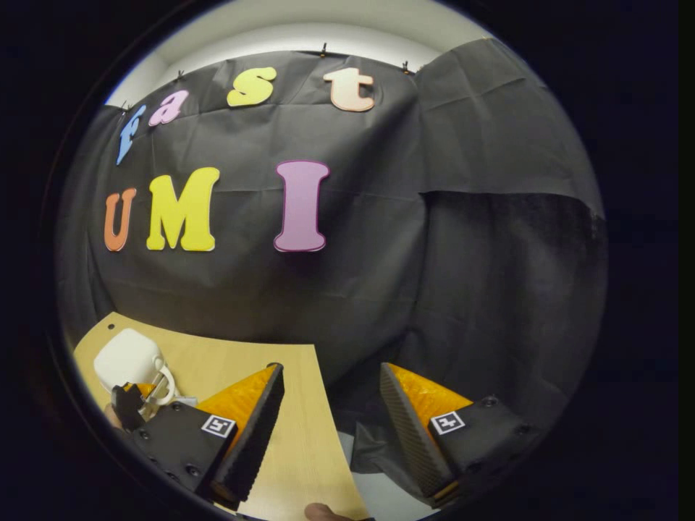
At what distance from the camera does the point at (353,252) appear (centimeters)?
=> Roughly 77.8cm from the viewpoint.
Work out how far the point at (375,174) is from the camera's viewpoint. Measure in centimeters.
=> I'd estimate 76.0cm.
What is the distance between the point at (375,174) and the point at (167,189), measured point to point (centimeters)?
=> Roughly 70.2cm in a straight line.
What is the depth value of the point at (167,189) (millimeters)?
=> The point at (167,189) sits about 590mm away.
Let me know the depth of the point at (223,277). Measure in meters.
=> Somewhere near 0.678m.
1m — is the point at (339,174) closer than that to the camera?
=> yes
